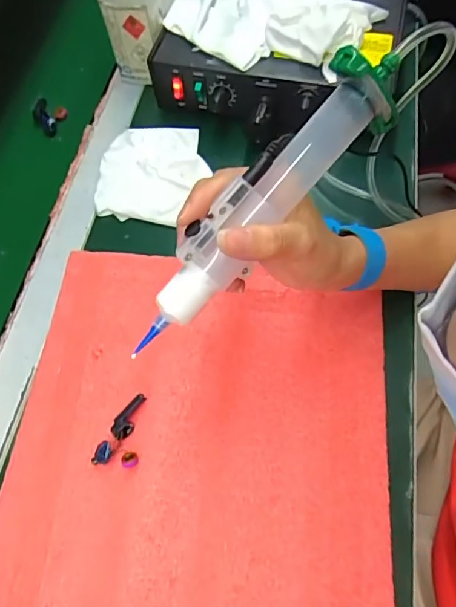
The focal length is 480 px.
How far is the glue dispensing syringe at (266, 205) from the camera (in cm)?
25.9
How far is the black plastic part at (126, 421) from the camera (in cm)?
34.8
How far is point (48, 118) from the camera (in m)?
0.51
